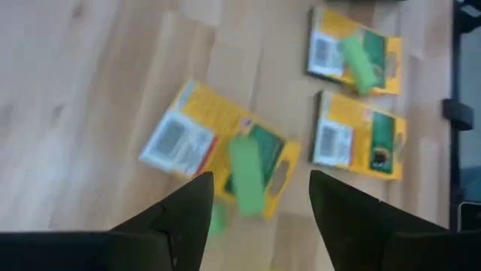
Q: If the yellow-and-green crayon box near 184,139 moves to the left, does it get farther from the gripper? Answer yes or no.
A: Yes.
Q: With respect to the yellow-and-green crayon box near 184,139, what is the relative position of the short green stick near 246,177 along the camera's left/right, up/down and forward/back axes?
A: Right: 4.7 centimetres, then down: 2.9 centimetres, then forward: 0.5 centimetres.
